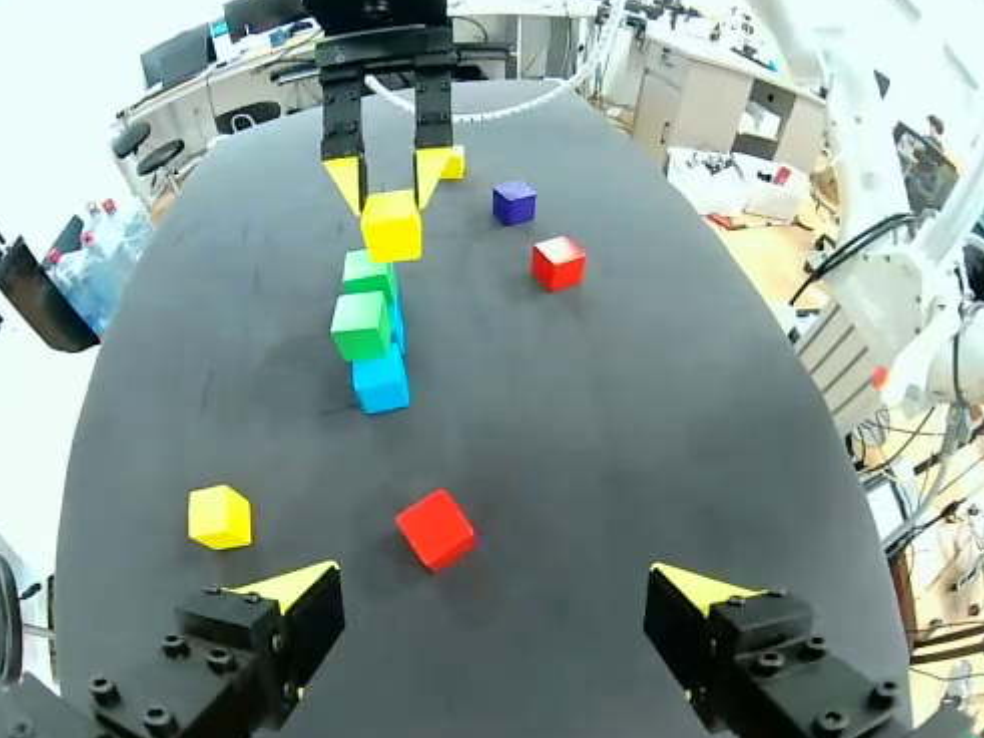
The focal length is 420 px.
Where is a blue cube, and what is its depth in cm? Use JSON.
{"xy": [381, 386], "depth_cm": 24.8}
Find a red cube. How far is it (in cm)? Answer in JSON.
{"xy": [435, 526], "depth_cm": 20.5}
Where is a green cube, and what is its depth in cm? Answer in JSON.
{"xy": [359, 325], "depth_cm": 23.0}
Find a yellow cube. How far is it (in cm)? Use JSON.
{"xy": [217, 508], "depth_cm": 20.5}
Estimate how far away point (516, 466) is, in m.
0.253
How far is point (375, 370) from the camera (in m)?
0.250
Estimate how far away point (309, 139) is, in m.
0.501
